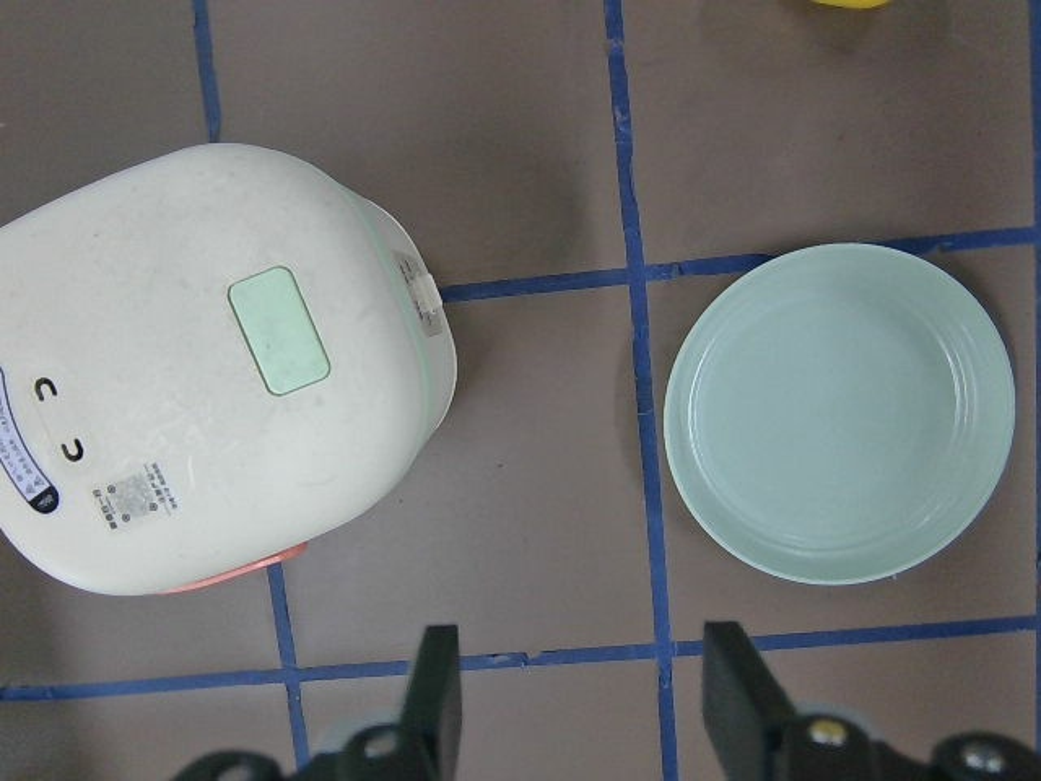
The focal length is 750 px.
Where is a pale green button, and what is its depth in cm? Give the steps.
Pixel: (269, 305)
Edge pixels: (257, 276), (301, 386)
Size in the image = sqrt((301 - 257)**2 + (386 - 276)**2) = 118 px
Physical size ~ 4.4 cm
Distance from the camera = focal length * physical size / size in the image = 750 * 4.4 / 118 = 28.0 cm
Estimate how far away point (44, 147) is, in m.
0.463
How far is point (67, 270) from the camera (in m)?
0.281
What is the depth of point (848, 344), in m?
0.446
